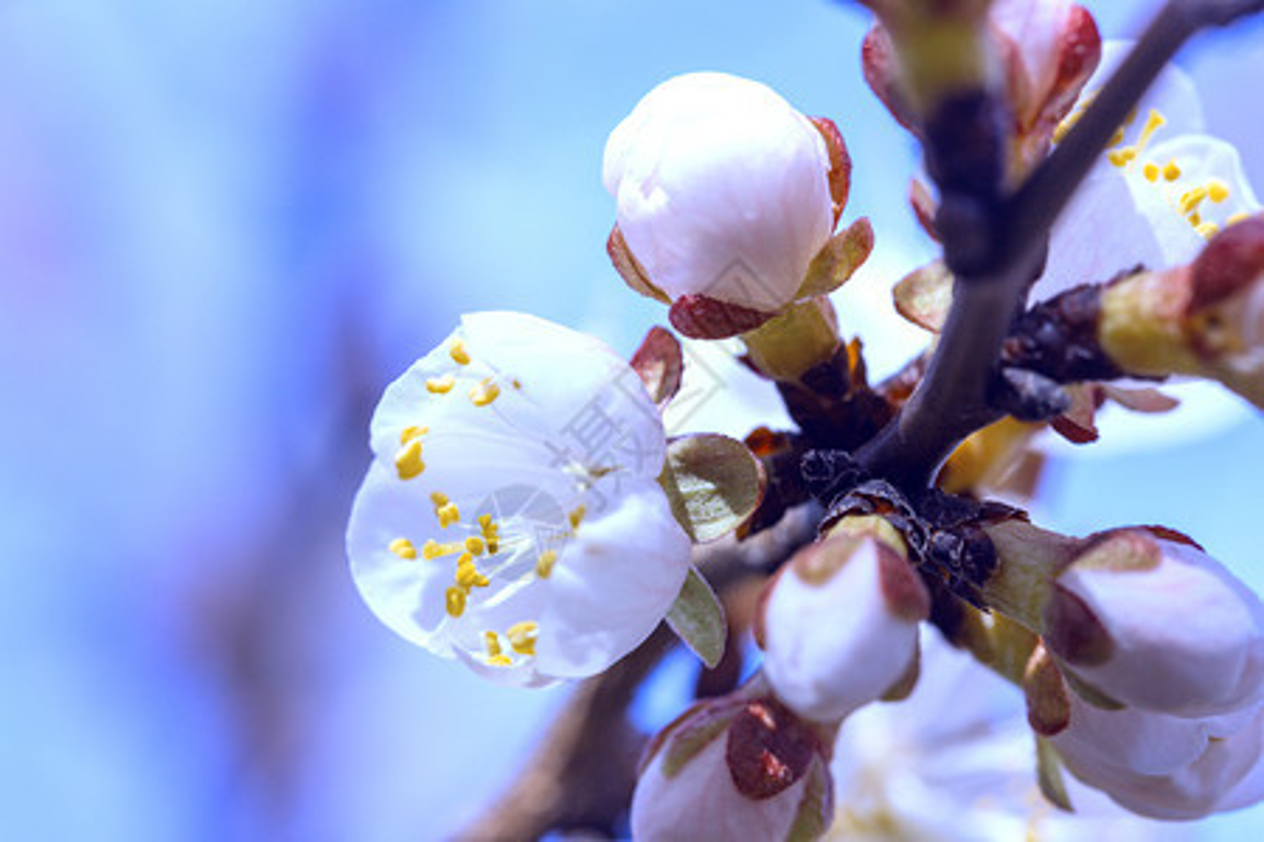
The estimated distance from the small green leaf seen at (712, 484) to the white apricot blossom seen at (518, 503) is 1cm.
